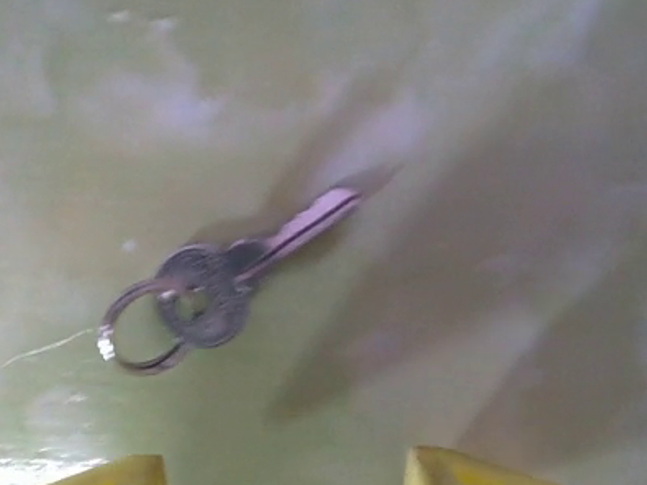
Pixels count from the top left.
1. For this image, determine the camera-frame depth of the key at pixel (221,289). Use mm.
97
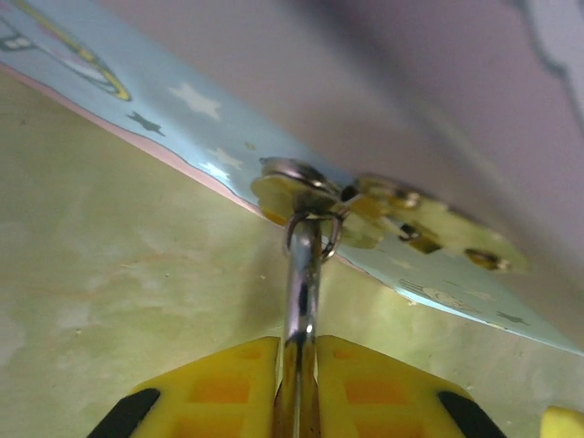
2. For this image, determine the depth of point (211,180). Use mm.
88
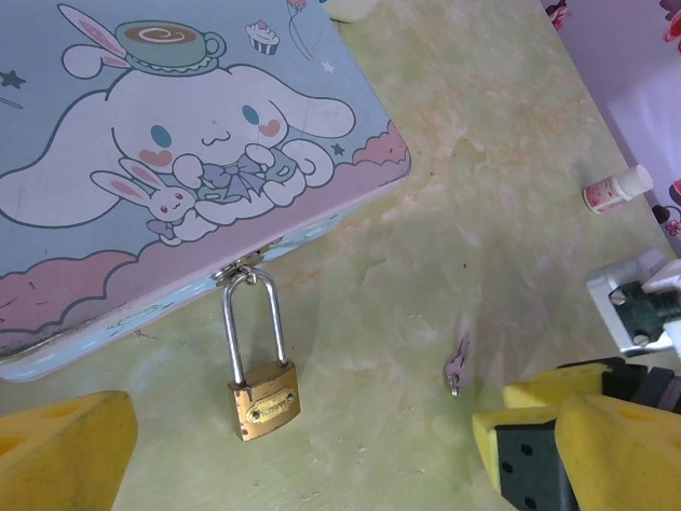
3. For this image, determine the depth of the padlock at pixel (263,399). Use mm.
179
